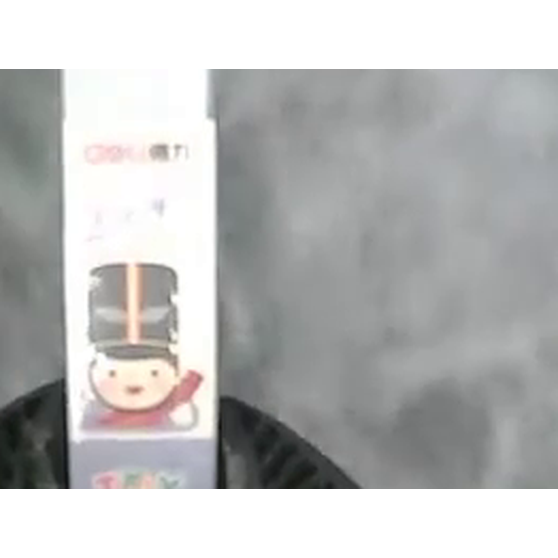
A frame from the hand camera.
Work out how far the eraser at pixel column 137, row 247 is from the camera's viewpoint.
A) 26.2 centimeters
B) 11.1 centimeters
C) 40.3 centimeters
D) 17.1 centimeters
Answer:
B)
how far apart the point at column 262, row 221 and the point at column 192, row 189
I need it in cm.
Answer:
1.6 centimeters
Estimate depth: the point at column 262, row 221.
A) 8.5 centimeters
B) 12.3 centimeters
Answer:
B)
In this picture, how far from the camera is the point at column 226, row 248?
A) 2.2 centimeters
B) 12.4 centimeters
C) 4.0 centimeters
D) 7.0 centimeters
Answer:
B)
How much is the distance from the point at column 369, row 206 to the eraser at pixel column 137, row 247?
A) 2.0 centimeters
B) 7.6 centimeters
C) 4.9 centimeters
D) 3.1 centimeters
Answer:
D)
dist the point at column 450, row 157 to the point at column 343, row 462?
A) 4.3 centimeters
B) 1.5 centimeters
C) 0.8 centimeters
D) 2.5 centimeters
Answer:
A)
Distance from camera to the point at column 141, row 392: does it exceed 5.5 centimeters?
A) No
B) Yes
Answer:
B)
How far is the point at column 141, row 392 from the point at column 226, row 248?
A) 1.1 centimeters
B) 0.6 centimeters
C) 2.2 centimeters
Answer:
C)
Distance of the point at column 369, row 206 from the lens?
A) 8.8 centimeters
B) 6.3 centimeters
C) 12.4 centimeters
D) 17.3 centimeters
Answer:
C)
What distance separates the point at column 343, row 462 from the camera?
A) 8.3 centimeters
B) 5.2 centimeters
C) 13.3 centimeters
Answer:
C)
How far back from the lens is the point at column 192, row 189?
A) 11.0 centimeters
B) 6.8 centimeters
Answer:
A)
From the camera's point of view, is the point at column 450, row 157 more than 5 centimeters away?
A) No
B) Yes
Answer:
B)
